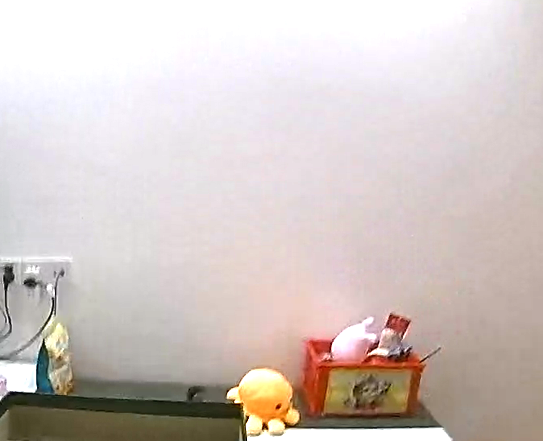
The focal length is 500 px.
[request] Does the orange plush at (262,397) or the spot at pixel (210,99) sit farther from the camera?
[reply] the spot at pixel (210,99)
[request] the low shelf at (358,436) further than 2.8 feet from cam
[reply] yes
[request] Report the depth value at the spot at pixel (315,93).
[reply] 4.8 feet
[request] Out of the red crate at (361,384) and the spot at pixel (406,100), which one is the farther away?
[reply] the spot at pixel (406,100)
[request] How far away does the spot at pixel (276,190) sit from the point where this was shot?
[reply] 4.8 feet
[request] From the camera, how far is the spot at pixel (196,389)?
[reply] 4.6 feet
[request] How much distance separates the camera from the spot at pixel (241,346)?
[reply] 4.8 feet
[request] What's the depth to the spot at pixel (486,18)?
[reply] 5.0 feet
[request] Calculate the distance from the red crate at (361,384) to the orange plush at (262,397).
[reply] 1.0 feet
